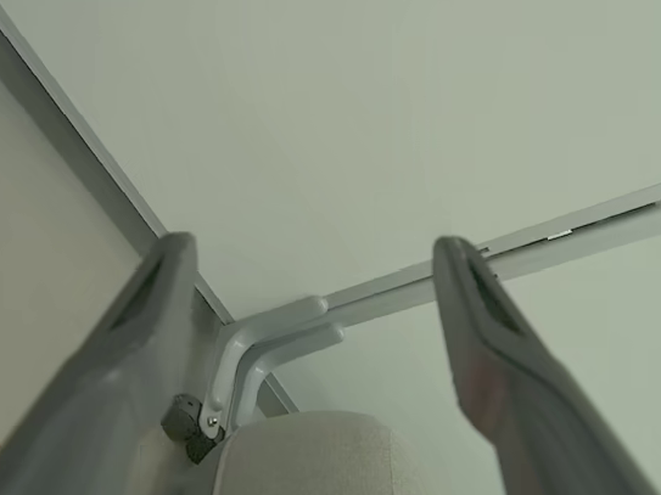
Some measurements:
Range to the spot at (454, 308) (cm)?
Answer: Approximately 9.4 cm.
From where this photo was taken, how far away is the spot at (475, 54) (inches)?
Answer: Approximately 28.0 in.
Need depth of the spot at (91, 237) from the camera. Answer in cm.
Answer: Approximately 83.0 cm.
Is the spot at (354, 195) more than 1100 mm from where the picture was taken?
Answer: No.
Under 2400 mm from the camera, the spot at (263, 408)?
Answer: Yes.
